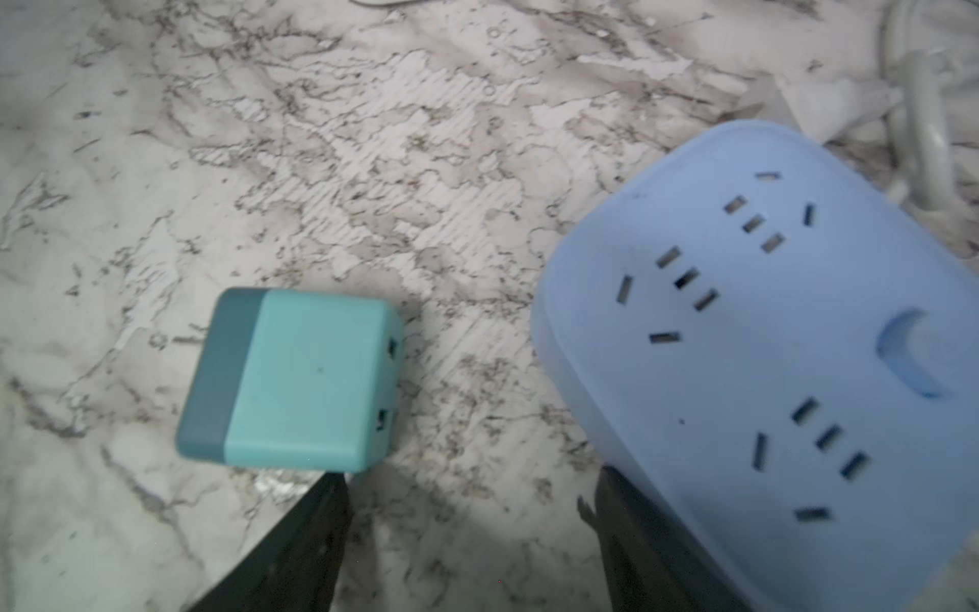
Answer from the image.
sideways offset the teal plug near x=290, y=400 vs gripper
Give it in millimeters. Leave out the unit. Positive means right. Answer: -44
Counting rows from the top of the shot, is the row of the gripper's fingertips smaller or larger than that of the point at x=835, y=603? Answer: smaller
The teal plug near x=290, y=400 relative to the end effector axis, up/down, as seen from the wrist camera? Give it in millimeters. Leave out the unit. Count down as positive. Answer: -32
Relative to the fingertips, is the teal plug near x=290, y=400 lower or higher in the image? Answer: higher
